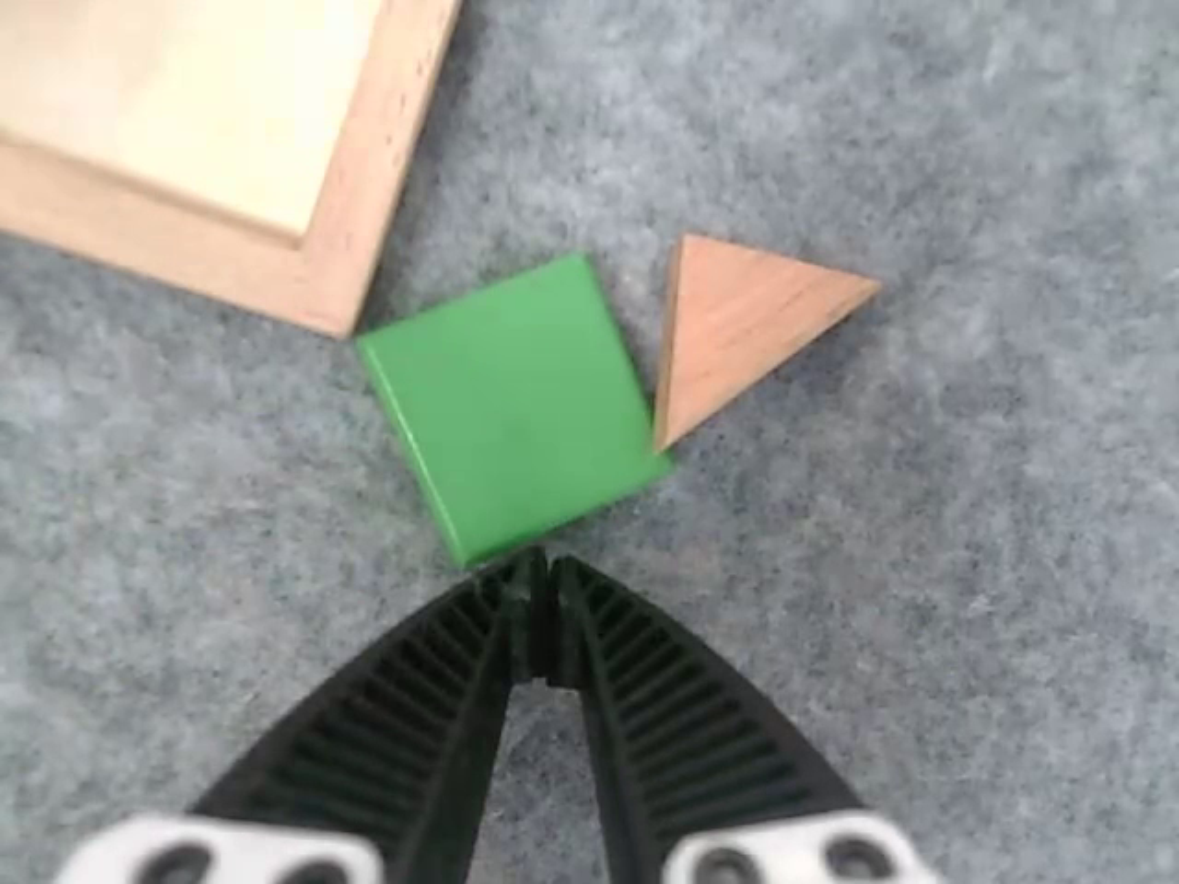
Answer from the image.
[request] For my lab report, what is the width of the green square? Answer in cm.
[reply] About 3.5 cm.
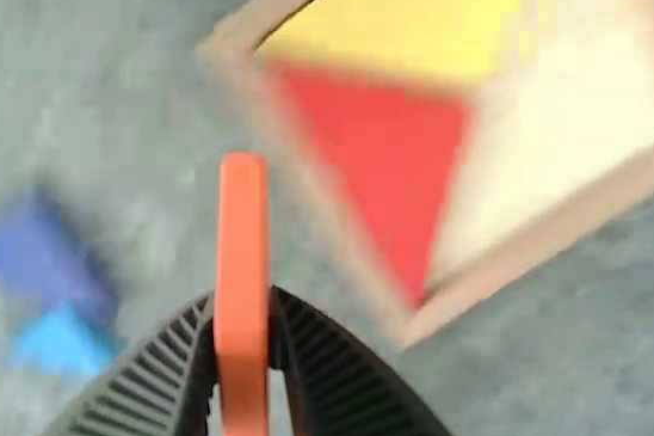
[request] For my lab report, what is the width of the blue triangle @ column 60, row 345? Answer in cm.
[reply] About 3.2 cm.
